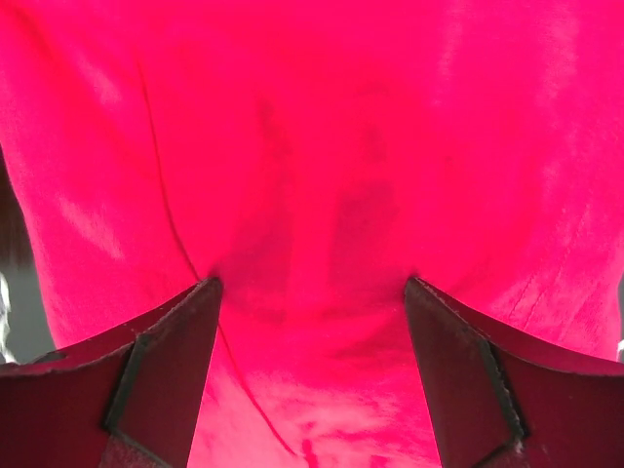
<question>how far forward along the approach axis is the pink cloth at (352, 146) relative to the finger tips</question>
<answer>2.9 cm</answer>
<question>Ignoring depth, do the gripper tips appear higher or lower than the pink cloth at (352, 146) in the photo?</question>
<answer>Lower</answer>
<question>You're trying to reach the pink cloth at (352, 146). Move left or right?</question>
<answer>Right</answer>
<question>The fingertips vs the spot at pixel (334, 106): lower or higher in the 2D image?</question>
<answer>Lower</answer>
